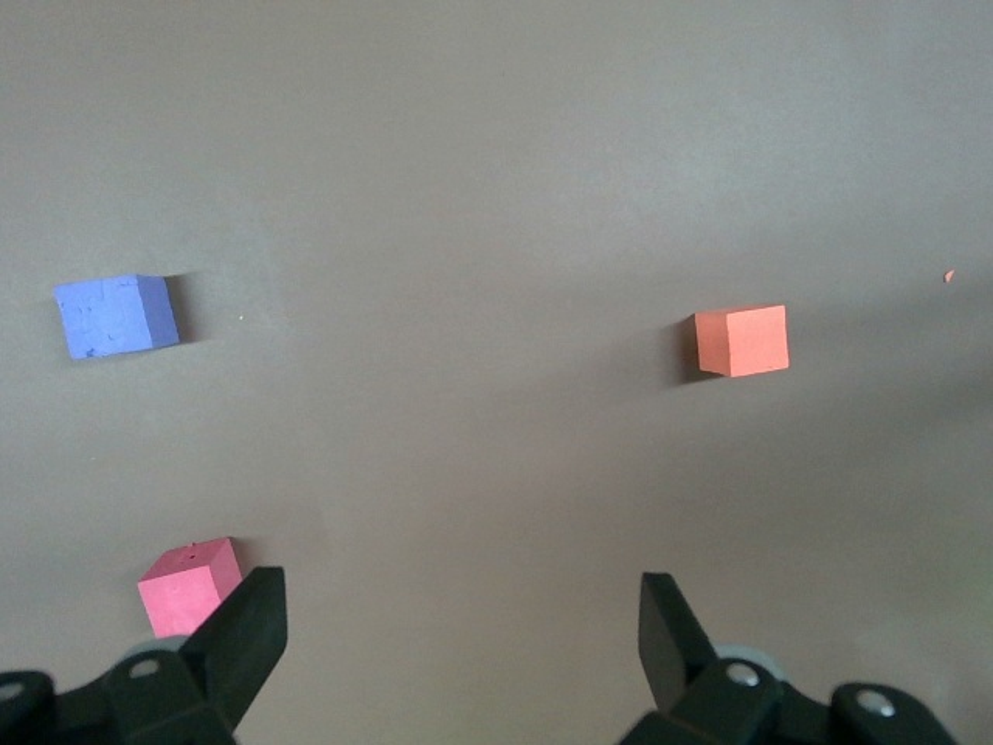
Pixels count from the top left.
in-hand camera vertical offset from the tool axis to the purple-blue cube seen at <115, 314>:
up 9 centimeters
camera-to-purple-blue cube seen at <115, 314> distance:
47 centimeters
forward fingertip travel left to the pinkish-red cube seen at <191, 578>:
33 centimeters
